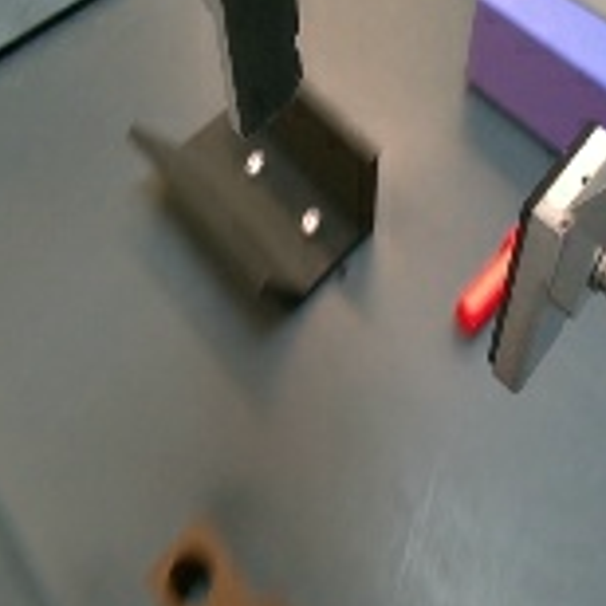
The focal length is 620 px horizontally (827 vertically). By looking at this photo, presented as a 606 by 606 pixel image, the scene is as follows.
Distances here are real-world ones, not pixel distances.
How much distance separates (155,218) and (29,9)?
17.6cm

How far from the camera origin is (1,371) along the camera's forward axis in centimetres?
34.2

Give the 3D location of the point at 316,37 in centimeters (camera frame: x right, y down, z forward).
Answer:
(1.1, -14.6, 45.5)

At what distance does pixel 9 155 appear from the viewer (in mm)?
415

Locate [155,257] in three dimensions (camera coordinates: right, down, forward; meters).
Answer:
(-0.087, -0.020, 0.372)

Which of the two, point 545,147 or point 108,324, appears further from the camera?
point 545,147

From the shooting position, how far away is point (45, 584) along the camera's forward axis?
0.949 feet

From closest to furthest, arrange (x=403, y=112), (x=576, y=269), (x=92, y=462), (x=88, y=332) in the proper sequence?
(x=576, y=269)
(x=92, y=462)
(x=88, y=332)
(x=403, y=112)

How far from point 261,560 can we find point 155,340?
11.3 centimetres

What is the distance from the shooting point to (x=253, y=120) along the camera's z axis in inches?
6.64

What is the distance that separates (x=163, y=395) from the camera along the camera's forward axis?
330 mm

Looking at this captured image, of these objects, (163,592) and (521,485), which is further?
(521,485)

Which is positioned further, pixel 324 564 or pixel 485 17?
pixel 485 17

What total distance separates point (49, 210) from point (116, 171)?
0.04m

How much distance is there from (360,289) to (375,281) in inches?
0.40

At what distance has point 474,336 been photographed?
0.34 meters

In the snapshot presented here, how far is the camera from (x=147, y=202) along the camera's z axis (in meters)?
0.39

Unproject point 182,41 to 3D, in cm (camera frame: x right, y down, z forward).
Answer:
(-8.6, -14.2, 45.9)

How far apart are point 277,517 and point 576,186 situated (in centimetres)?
22.3

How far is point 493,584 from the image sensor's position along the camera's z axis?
27.6 cm

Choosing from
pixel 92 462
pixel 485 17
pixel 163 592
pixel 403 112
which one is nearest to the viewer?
pixel 163 592

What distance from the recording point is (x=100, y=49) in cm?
45.9

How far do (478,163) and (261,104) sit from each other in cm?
25.8
